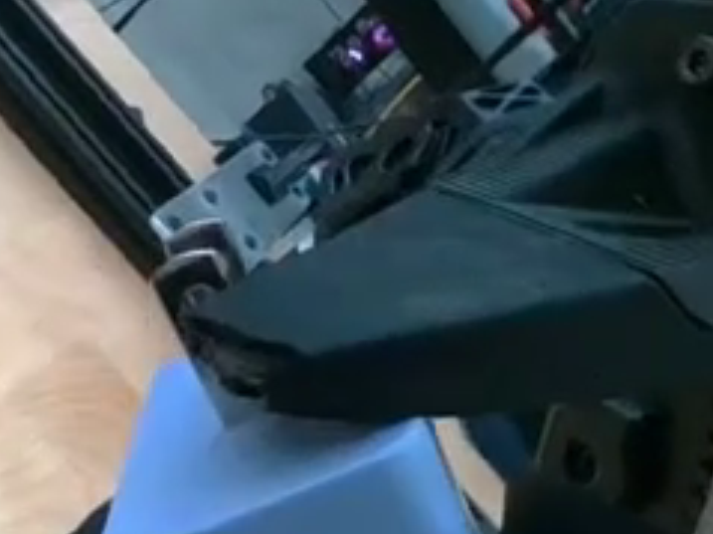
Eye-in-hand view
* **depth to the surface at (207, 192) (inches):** 18.9
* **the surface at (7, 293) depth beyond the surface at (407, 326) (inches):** 10.7
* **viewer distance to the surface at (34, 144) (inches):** 16.6
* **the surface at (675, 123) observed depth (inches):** 4.4
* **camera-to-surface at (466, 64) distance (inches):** 31.2
